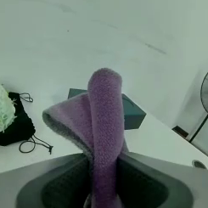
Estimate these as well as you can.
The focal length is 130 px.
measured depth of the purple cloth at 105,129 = 102 millimeters
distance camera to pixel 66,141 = 318 millimeters
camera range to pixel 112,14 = 414 millimeters
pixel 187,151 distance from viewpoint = 434 millimeters
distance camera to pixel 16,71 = 337 millimeters
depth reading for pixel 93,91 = 105 millimeters
